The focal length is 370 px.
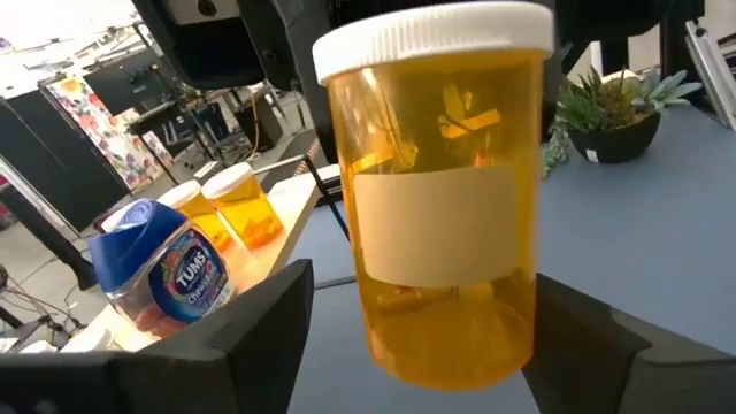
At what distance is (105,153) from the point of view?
4.386 m

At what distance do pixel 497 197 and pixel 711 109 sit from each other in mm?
579

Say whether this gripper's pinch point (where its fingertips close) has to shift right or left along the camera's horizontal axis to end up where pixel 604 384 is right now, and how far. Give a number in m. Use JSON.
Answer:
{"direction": "right", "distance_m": 0.030}

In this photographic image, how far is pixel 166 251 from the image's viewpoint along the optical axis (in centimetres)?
23.1

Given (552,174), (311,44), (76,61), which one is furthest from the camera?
(76,61)

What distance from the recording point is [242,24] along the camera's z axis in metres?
0.150

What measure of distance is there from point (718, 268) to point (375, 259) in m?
0.370

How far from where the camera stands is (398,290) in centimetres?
6.9

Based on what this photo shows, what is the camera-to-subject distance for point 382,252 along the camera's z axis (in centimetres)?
6.9

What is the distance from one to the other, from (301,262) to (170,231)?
17.5 cm

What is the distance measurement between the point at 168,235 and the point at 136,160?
5.104 meters

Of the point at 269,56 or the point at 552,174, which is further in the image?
the point at 552,174

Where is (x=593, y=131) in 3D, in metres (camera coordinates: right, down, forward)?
(0.262, -0.093, 0.436)

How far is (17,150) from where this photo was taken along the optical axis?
11.519ft

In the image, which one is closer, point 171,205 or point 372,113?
point 372,113

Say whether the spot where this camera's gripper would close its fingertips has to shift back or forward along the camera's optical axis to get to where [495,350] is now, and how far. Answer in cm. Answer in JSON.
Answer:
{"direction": "back", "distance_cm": 3.9}

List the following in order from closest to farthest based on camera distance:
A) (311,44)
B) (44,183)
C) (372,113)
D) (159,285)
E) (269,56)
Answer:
(372,113) → (311,44) → (269,56) → (159,285) → (44,183)

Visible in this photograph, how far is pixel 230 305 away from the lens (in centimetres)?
7.4

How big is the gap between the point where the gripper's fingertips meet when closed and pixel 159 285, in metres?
0.182

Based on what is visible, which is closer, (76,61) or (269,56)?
(269,56)

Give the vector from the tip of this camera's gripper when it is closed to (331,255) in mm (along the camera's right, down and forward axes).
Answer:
(-68, 48, 441)

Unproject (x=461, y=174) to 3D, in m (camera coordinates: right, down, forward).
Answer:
(0.015, -0.006, 0.061)

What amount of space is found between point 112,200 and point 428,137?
203.31 inches

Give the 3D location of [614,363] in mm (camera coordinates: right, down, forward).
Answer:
(41, 26, 61)

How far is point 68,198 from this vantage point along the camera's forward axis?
378.0 cm

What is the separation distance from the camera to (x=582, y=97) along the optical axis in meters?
0.428
